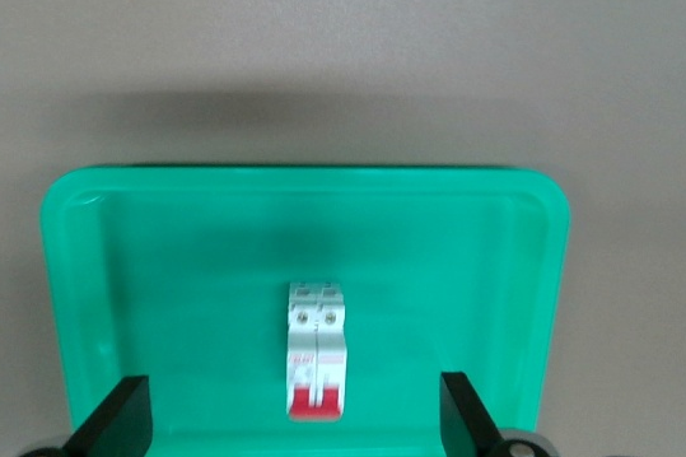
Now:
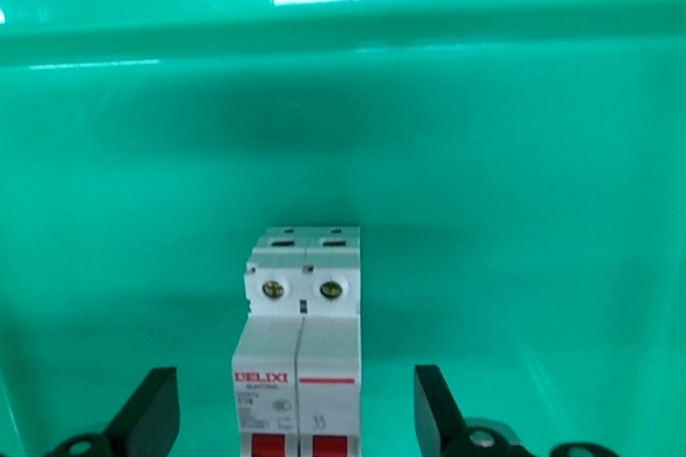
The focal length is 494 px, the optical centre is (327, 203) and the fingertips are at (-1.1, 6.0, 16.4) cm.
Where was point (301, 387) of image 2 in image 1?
[319, 364]
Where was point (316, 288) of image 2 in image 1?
[323, 318]
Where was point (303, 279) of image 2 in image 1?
[317, 314]
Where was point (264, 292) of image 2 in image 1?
[298, 319]
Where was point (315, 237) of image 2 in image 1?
[318, 288]
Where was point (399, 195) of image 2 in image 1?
[360, 266]
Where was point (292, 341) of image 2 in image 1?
[313, 342]
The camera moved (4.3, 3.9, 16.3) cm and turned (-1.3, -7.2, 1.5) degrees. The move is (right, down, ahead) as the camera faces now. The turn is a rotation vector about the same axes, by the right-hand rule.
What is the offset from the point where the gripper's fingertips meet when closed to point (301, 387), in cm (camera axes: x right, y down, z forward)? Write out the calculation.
Same point in image 1: (319, 364)
Lens distortion: small
Corrected for the turn = (319, 364) rotated by (1.3, 7.2, -1.5) degrees = (385, 352)
Disparity in x = 385 − 301 = 84 px
Pixels from centre = 385 − 327 = 58 px
Depth = (focal length × move right − pixels from centre × move ahead) ÷ disparity = (494 × 4.3 − 58 × 16.3) ÷ 84 = (2124.2 − 945.4) ÷ 84 = 1178.8 ÷ 84 = 14.0 cm
Right of the camera = (x − centre x) × depth ÷ focal length = (301 − 327) × 14.0 ÷ 494 = -0.7 cm
Down from the camera = (y − centre y) × depth ÷ focal length = (387 − 203) × 14.0 ÷ 494 = 5.2 cm
Offset = (right, down, depth) − fingertips = (-0.7, 5.2, 14.0) − (-1.1, 6.0, 16.4) = (0.4, -0.8, -2.4) cm
Would the fingertips close on that exact spot? yes
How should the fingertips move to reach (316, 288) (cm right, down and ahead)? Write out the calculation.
Same point in image 1: (323, 318)
Lens distortion: small
Corrected for the turn = (323, 318) rotated by (1.3, 7.2, -1.5) degrees = (388, 306)
Disparity in x = 388 − 316 = 72 px
Pixels from centre = 388 − 327 = 61 px
Depth = (focal length × move right − pixels from centre × move ahead) ÷ disparity = (494 × 4.3 − 61 × 16.3) ÷ 72 = (2124.2 − 994.3) ÷ 72 = 1129.9 ÷ 72 = 15.7 cm
Right of the camera = (x − centre x) × depth ÷ focal length = (316 − 327) × 15.7 ÷ 494 = -0.3 cm
Down from the camera = (y − centre y) × depth ÷ focal length = (288 − 203) × 15.7 ÷ 494 = 2.7 cm
Offset = (right, down, depth) − fingertips = (-0.3, 2.7, 15.7) − (-1.1, 6.0, 16.4) = (0.8, -3.3, -0.7) cm
Would the fingertips close on that exact spot? no
